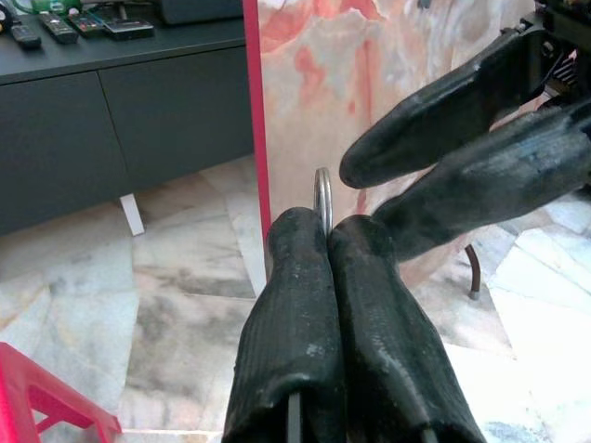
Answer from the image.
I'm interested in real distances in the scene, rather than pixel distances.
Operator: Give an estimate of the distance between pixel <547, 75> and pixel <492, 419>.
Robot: 907 mm
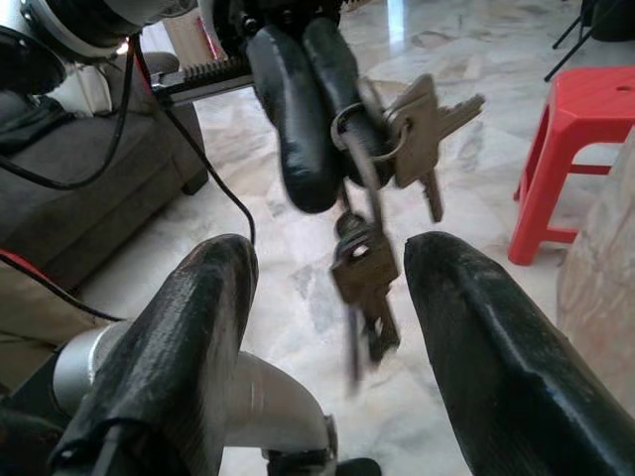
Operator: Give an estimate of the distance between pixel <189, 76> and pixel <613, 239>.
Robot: 607 mm
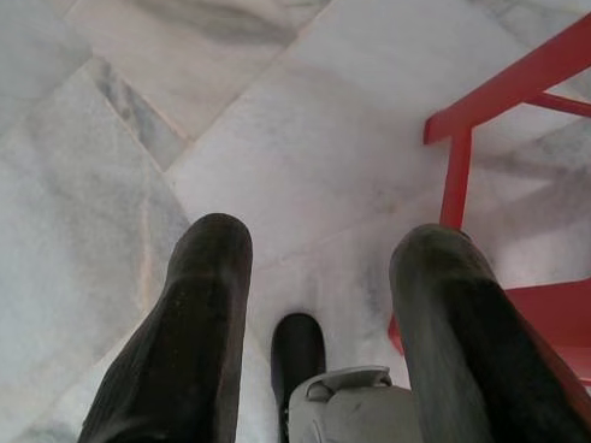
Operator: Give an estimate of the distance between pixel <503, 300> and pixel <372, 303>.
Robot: 589 mm
